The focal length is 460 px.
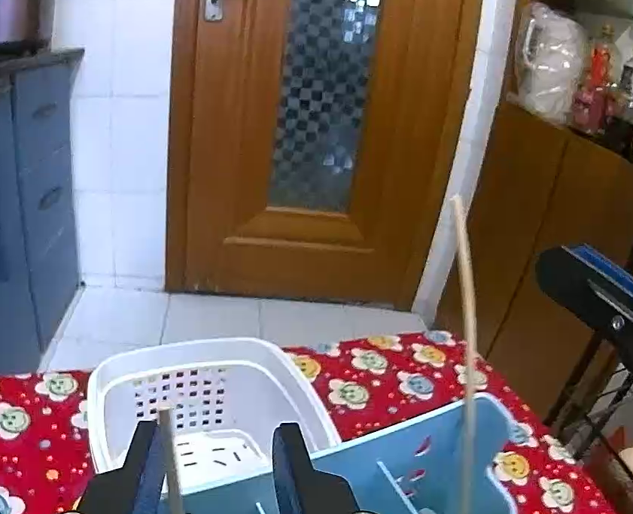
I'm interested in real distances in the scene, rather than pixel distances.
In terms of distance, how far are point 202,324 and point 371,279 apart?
58.8 cm

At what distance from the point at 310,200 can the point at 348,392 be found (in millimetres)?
1067

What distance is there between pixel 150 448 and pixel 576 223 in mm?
1023

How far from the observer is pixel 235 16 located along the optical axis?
3.734 feet

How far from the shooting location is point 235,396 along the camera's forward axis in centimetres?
32.3

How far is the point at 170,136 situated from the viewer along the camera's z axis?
1.260m

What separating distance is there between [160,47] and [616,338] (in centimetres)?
130.4

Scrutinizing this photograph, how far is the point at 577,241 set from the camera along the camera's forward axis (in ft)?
2.947

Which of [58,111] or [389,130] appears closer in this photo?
[58,111]

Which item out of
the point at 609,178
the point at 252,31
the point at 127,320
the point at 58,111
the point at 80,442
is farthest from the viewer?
the point at 127,320

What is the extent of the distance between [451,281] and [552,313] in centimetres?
51.2

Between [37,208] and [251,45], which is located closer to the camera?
[37,208]

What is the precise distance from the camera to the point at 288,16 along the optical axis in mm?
1165

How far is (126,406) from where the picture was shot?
27.8cm

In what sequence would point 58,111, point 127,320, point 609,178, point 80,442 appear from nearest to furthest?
1. point 80,442
2. point 609,178
3. point 58,111
4. point 127,320

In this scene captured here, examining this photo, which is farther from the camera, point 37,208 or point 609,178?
point 37,208

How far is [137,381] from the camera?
0.281 m

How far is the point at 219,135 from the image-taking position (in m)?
1.286

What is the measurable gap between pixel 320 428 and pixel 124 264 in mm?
1351

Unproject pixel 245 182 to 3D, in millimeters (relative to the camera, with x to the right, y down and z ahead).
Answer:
(-205, -224, 1364)

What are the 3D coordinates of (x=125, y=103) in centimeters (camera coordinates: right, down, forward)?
(-52.9, -46.0, 121.2)

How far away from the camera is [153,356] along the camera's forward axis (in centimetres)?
28.5

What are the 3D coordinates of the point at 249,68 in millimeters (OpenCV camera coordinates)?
(-166, -530, 1214)
